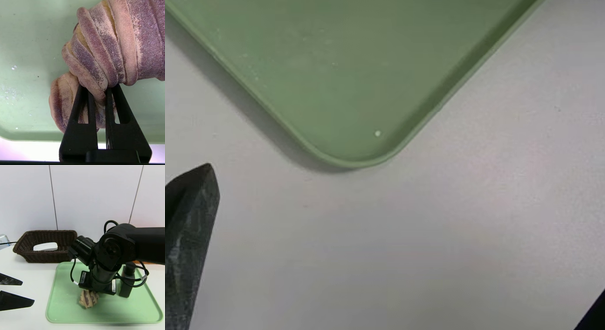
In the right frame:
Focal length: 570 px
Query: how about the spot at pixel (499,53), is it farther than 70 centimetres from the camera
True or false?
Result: False.
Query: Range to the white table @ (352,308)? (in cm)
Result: It's roughly 27.0 centimetres from the lens.
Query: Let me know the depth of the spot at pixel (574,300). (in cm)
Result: 30.6 centimetres from the camera.
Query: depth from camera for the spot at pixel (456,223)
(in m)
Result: 0.291 metres, roughly.
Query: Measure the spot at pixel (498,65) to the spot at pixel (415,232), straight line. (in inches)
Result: About 4.0 inches.
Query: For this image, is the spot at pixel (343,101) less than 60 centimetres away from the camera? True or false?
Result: True.
